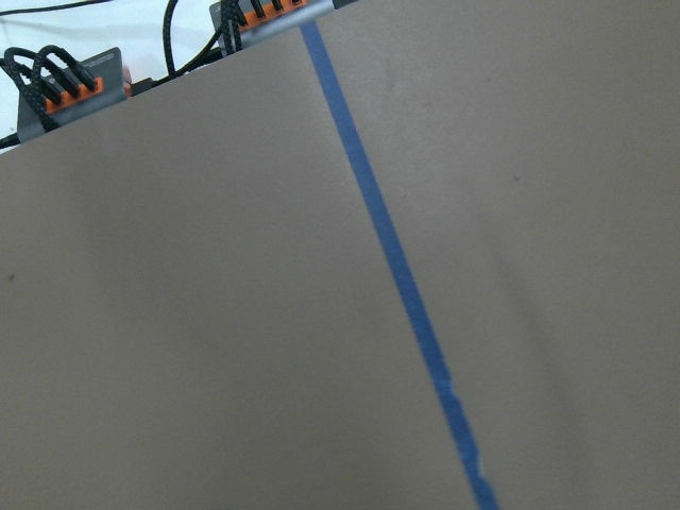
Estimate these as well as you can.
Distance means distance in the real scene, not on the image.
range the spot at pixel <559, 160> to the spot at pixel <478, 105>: 57 millimetres.
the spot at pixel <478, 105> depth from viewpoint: 291 millimetres.
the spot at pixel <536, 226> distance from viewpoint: 278 millimetres.
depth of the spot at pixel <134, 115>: 303 millimetres.
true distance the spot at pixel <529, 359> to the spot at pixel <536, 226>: 74 millimetres.
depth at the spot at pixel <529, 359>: 267 millimetres.
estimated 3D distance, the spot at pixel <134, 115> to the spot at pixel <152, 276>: 102 millimetres.
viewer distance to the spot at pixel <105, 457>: 273 millimetres.
